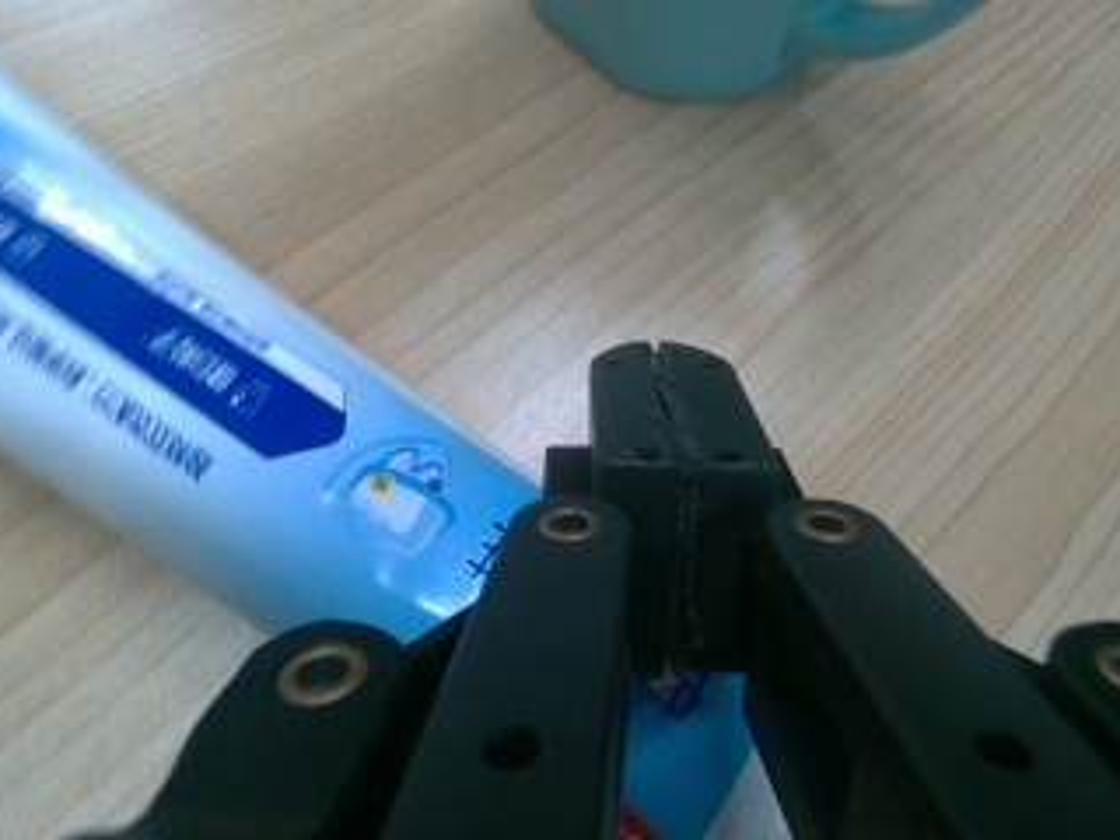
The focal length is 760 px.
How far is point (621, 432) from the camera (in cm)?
9.1
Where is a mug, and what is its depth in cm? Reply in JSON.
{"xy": [691, 50], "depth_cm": 16.0}
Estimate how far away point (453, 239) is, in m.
0.152
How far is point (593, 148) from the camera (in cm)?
16.5
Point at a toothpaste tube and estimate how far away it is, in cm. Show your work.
Location: (68, 323)
Edges: (64, 493), (239, 266)
Size in the image = sqrt((239 - 64)^2 + (493 - 266)^2) = 287 px
Actual size: about 4.1 cm
Distance from the camera = focal length * actual size / size in the image = 760 * 4.1 / 287 = 10.9 cm
